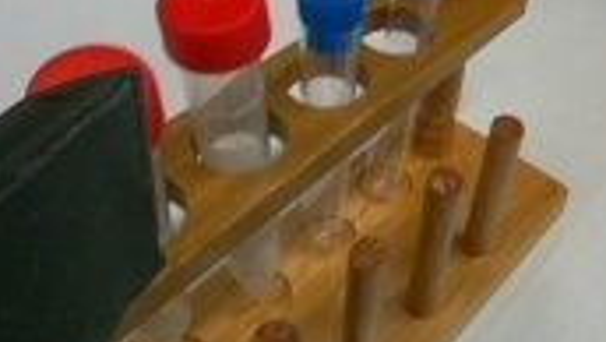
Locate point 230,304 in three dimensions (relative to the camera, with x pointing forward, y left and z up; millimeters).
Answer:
(242, 20, -39)

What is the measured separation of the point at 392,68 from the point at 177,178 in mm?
64

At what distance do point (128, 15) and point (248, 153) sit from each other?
20.7 centimetres

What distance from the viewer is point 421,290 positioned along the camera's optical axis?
0.745 ft

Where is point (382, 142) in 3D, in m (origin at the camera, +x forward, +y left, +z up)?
(0.249, -0.026, 0.009)

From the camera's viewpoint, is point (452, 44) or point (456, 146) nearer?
point (452, 44)

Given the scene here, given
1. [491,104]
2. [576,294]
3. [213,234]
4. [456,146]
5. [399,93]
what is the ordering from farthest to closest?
[491,104] → [456,146] → [576,294] → [399,93] → [213,234]

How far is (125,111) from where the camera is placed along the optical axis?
80 mm

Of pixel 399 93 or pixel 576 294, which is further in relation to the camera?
pixel 576 294

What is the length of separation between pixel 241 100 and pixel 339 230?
0.323 feet

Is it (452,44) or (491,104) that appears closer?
(452,44)

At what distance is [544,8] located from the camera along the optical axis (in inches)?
14.38

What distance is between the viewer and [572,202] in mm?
283

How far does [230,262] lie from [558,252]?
0.119 metres

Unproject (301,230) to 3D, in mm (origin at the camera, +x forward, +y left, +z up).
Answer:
(252, -1, -19)

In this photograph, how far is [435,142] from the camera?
0.275m

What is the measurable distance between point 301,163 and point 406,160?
0.338ft

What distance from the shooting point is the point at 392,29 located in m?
0.214

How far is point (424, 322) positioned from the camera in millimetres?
236

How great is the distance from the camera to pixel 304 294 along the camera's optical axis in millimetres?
244

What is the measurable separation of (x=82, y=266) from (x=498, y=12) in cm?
17.7

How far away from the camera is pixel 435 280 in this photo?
22.3 centimetres

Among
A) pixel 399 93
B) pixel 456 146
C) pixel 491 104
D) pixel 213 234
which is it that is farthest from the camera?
pixel 491 104
